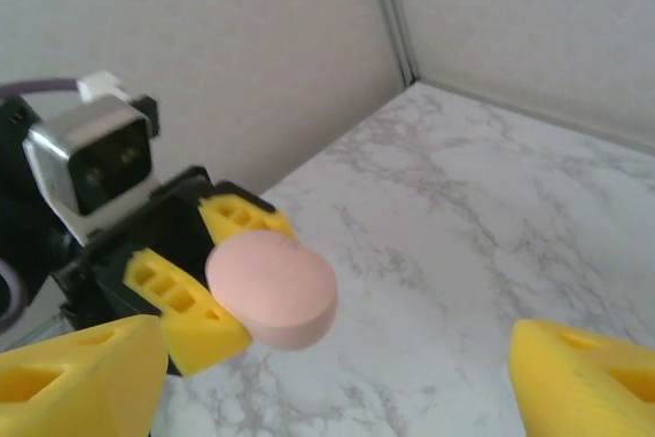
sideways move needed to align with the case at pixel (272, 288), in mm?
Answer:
Left 26 millimetres.
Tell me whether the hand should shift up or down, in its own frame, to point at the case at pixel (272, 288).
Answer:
Down.
